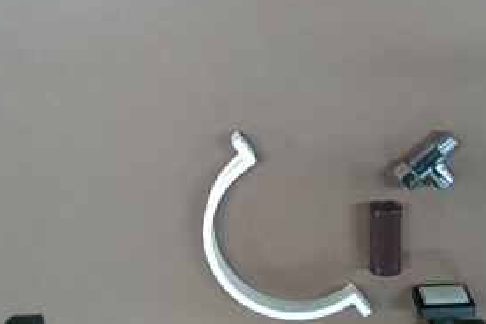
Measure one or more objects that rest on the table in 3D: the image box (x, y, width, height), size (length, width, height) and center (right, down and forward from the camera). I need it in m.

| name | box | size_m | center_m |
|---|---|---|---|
| white curved plastic part | [202, 132, 170, 190] | [0.197, 0.093, 0.020] | [0.019, 0.077, 0.612] |
| metal pipe fitting | [393, 132, 67, 58] | [0.053, 0.047, 0.018] | [0.158, -0.003, 0.588] |
| dark brown cylinder | [368, 201, 35, 75] | [0.063, 0.026, 0.021] | [0.125, 0.066, 0.606] |

